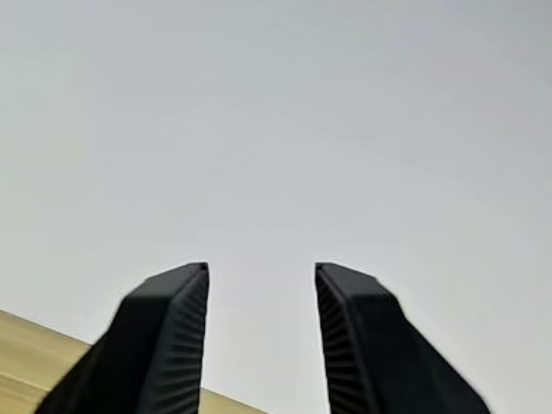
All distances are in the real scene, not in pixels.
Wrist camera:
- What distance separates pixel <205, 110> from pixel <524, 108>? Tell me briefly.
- Looks like 59.7 centimeters.
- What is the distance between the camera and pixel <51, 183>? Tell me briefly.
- About 64.5 centimeters.
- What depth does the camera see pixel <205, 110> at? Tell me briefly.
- Depth: 69.8 centimeters.
